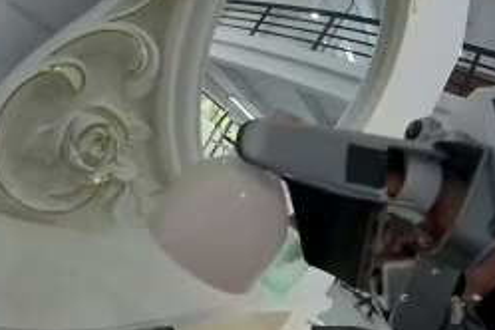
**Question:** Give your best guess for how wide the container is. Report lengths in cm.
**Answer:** 7.1cm

